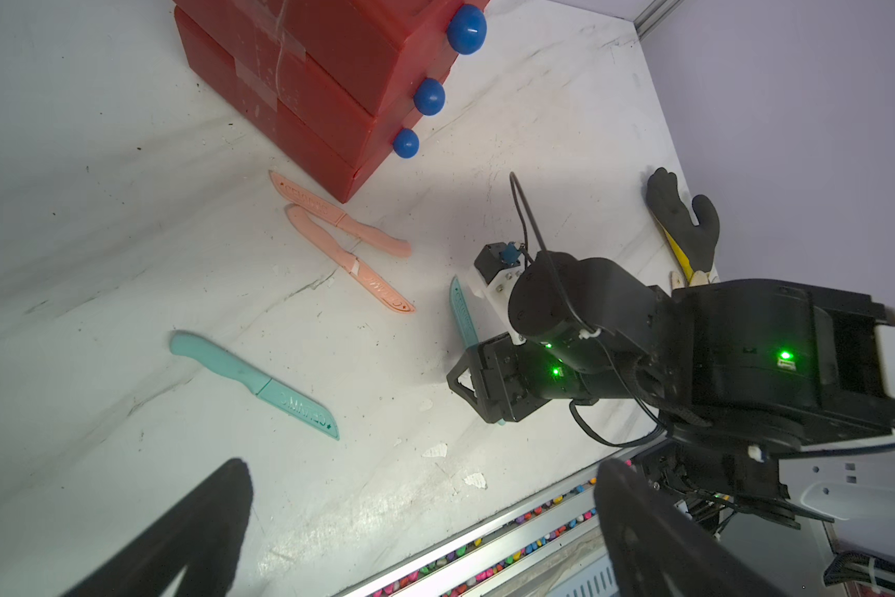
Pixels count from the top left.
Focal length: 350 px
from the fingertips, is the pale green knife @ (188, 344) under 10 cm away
No
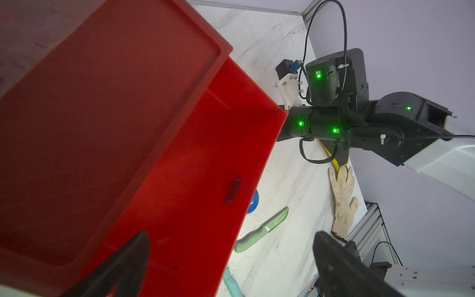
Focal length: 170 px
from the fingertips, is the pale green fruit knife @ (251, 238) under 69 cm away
Yes
